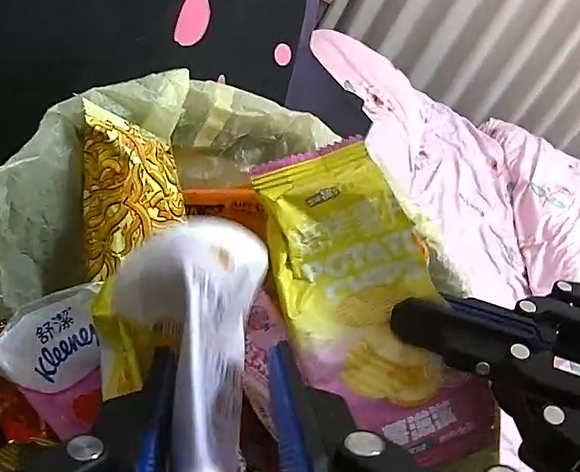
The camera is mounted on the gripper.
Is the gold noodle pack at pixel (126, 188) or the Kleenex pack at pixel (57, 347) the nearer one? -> the Kleenex pack
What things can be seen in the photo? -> Snack packets, tissue pack, bin liner, black gripper, pink fabric
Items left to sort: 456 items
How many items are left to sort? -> 456 items
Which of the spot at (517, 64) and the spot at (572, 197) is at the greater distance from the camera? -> the spot at (517, 64)
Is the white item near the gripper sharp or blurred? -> Blurred
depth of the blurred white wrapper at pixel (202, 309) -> 10.6 centimeters
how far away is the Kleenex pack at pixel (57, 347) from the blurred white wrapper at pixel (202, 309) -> 4.9 centimeters
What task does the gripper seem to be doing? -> Handling packets in a lined bin
